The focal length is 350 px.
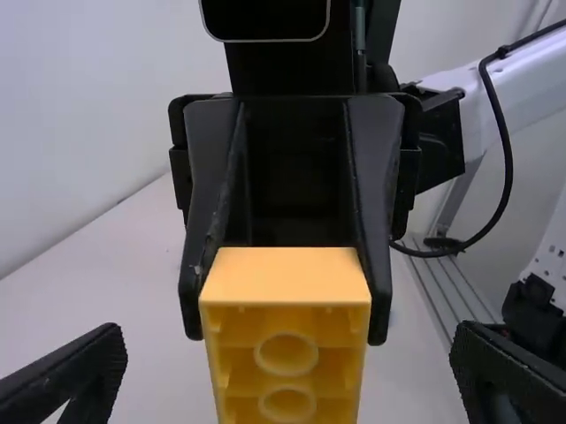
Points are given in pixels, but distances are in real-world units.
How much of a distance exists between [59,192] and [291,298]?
2.077 ft

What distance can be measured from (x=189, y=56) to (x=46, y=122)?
0.431m

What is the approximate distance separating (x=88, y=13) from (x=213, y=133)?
57.8 centimetres

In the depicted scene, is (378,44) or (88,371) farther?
(378,44)

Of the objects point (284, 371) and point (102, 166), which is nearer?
point (284, 371)

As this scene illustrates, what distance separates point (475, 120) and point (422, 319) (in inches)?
19.64

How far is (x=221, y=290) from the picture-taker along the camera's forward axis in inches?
2.47

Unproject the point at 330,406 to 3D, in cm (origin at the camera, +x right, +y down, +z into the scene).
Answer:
(0.8, 4.0, 7.1)

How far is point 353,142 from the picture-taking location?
0.100 meters

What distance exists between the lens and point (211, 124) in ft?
0.358

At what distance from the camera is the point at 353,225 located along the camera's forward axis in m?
0.080

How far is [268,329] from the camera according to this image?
0.205ft

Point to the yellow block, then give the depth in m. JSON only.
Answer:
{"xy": [285, 276], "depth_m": 0.066}

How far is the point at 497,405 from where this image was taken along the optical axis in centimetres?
8.1

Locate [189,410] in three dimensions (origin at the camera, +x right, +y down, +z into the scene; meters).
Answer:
(-0.108, 0.210, 0.368)

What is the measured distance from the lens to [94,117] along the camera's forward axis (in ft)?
1.962

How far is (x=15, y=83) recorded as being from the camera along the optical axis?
429 mm

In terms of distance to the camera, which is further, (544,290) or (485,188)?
(485,188)
